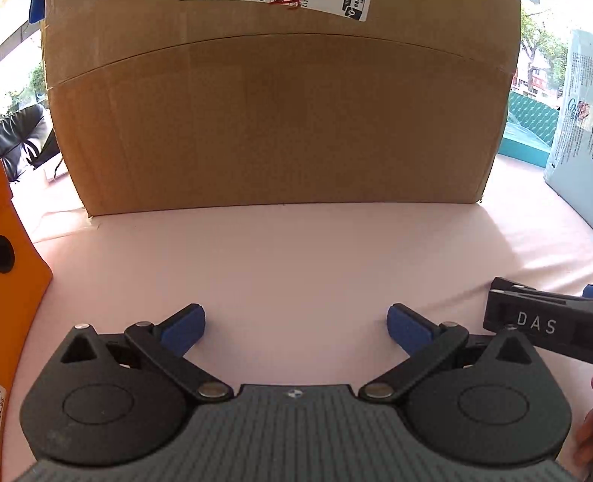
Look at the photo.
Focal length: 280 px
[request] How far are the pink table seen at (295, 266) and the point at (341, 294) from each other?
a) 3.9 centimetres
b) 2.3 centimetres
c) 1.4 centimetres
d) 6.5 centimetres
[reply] a)
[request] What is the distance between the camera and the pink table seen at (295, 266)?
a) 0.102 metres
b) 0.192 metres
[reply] b)
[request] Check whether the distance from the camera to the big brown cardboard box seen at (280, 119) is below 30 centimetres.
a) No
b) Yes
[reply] b)
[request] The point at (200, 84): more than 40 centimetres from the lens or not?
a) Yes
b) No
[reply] b)
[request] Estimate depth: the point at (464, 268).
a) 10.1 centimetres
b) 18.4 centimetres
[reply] b)
